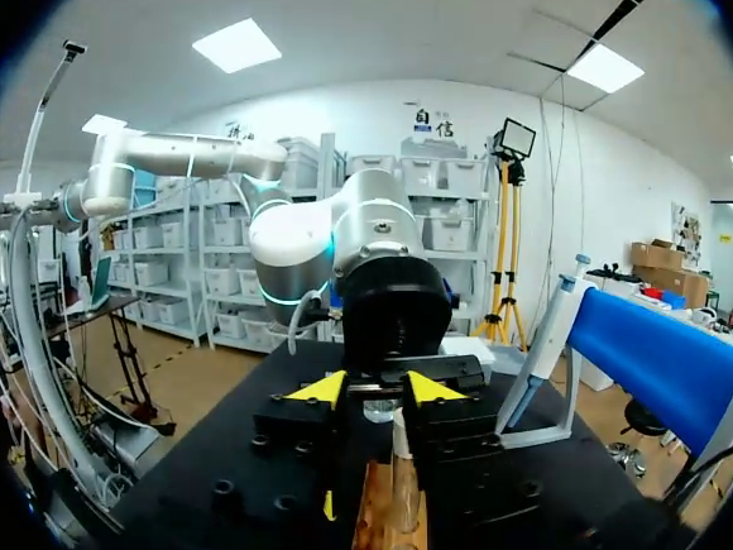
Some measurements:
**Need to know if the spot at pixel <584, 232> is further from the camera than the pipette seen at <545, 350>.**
Yes

